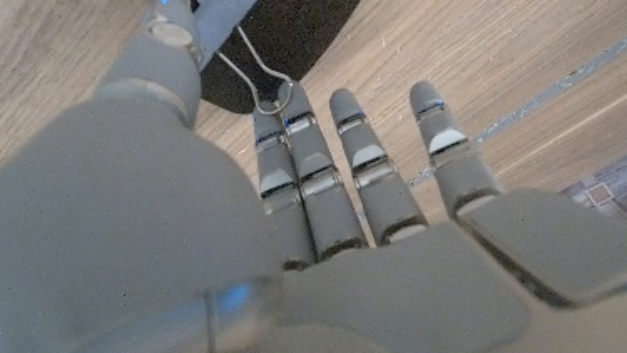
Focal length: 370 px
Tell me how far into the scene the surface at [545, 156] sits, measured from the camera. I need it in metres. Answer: 0.444
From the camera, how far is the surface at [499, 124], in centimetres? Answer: 36.4
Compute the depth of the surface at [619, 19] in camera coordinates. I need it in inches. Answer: 11.6
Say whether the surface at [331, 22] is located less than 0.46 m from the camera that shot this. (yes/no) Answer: yes
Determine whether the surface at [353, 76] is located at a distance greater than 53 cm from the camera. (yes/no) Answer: no
